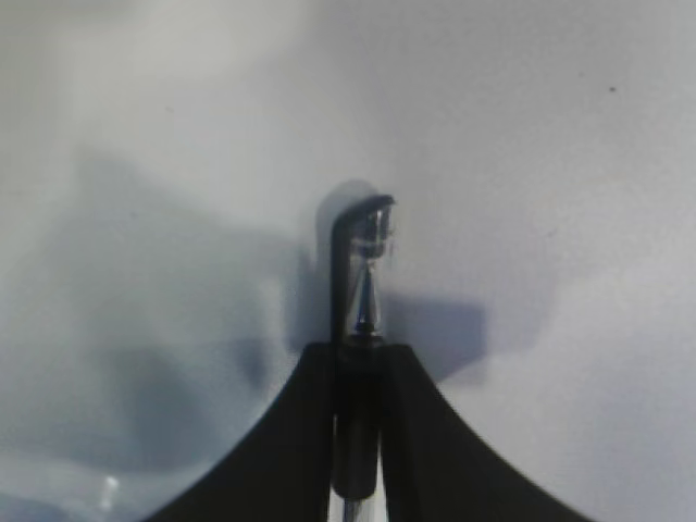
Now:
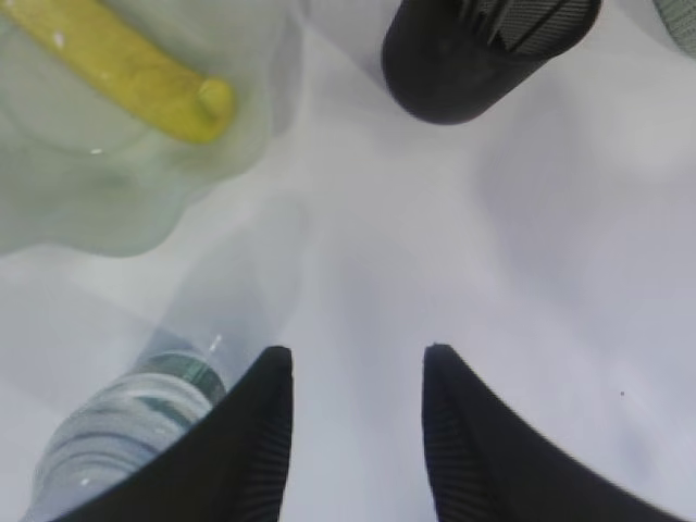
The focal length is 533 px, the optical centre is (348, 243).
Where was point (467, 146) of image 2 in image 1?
out of view
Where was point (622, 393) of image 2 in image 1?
out of view
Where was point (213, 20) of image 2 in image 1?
out of view
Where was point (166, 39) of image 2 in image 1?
out of view
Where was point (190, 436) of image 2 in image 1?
on the gripper
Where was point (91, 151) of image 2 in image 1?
out of view
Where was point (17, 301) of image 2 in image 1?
out of view
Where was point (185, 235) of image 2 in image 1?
out of view
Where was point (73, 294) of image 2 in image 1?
out of view
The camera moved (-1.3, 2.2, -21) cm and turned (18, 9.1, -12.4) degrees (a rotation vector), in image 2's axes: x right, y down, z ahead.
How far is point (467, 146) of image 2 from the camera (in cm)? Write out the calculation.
In image 1: out of view, so can't triangulate
Depth ≈ 33.3 cm
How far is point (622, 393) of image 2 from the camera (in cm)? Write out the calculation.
In image 1: out of view, so can't triangulate
Depth ≈ 34.0 cm
